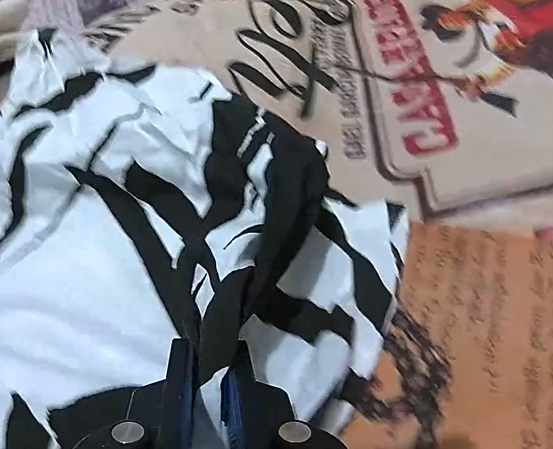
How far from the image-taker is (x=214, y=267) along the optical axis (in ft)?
0.421

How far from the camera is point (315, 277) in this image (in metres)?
0.174

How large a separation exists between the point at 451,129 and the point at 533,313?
134 millimetres

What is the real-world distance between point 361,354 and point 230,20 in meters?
0.270

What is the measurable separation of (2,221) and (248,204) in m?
0.124

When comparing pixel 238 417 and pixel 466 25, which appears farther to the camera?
pixel 466 25

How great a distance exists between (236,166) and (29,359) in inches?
4.21

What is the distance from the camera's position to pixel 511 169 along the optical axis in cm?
21.4

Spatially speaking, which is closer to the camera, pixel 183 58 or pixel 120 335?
pixel 120 335

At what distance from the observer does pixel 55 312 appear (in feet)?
0.453

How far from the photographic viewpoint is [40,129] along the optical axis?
0.501 ft

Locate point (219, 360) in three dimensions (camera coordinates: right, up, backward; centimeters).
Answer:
(-1.5, -3.7, -10.8)

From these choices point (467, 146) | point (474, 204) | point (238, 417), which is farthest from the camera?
point (467, 146)

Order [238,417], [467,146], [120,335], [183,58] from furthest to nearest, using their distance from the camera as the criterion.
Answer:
[183,58], [467,146], [120,335], [238,417]

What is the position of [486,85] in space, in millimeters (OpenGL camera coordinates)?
(155, 101, -255)

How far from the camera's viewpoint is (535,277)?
0.174m

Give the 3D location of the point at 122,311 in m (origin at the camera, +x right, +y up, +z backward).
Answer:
(-0.054, -0.031, -0.135)

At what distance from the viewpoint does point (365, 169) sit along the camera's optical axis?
0.829 feet

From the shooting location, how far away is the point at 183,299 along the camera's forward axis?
129 mm

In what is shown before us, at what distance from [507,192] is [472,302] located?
0.243ft

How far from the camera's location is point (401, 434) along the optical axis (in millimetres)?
138

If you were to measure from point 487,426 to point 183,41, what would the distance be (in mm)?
297
